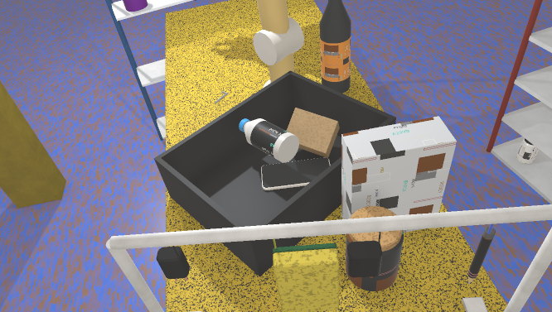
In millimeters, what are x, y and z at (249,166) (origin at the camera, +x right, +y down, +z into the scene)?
(-61, 25, 983)

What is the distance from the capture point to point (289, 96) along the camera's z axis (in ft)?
3.514

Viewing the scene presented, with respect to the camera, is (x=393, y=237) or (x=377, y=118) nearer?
(x=393, y=237)

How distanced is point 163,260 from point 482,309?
51.3cm

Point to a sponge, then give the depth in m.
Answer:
[307,277], 0.457 m

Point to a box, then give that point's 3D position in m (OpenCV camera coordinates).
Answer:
(396, 167), at (0.192, 0.019, 0.685)

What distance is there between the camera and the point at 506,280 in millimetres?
1382

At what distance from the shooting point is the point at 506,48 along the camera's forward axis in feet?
7.706

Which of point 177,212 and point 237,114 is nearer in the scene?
point 177,212

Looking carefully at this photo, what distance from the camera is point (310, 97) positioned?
3.369ft

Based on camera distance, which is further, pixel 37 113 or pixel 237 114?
pixel 37 113

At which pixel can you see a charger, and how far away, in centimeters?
[173, 262], 46.7 centimeters

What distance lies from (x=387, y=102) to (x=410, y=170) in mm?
1495

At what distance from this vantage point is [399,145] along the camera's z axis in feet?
2.204

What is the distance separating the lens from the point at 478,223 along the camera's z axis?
1.377ft

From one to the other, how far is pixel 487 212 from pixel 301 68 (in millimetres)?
917

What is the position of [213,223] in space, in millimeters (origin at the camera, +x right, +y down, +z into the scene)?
(-119, 128, 801)

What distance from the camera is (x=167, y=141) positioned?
108.8 centimetres

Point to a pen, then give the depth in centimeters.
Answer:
[481, 254], 46.7 centimeters

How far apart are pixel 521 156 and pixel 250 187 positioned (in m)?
1.270

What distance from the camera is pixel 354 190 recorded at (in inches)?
27.86
